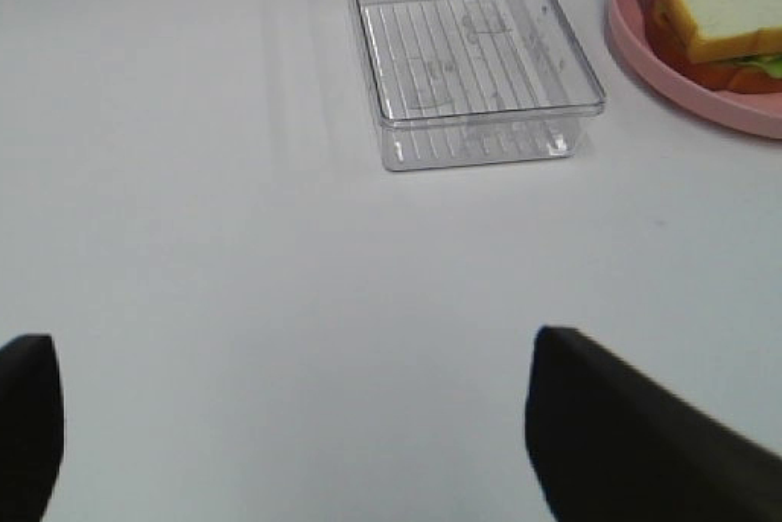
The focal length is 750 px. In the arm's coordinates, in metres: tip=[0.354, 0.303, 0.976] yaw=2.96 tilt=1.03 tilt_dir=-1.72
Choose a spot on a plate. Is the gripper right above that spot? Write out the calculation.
Plate: at (753, 113)
Where the gripper would land: below the image
Error right in the image ≈ 0.276 m
Error up in the image ≈ 0.272 m
Image right, in the arm's axes = (cos(yaw), sin(yaw)) = (cos(2.96), sin(2.96)) = (-0.984, 0.181)
Image up, in the arm's axes = (-sin(yaw), cos(yaw)) = (-0.181, -0.984)
Move = error right × image right + error up × image up = 0.276 × (-0.984, 0.181) + 0.272 × (-0.181, -0.984) = (-0.321, -0.218) m
Goal = tip + move = (0.354, 0.303) + (-0.321, -0.218) = (0.033, 0.085) m
Distance to move = √((-0.321)² + (-0.218)²) = 0.388 m
Lined up (within 0.02 m)? 0.388 ≥ 0.02, so no
